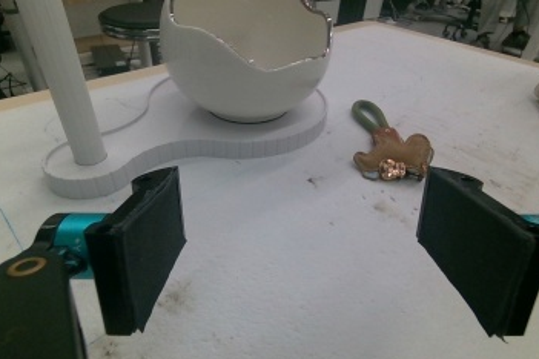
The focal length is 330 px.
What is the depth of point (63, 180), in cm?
20.7
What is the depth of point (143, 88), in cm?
35.0
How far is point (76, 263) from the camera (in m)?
0.073
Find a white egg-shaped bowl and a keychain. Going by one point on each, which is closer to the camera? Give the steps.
White egg-shaped bowl: at (257, 74), depth ≈ 22.3 cm
Keychain: at (396, 158), depth ≈ 25.2 cm
Depths: 22.3 < 25.2
Answer: white egg-shaped bowl
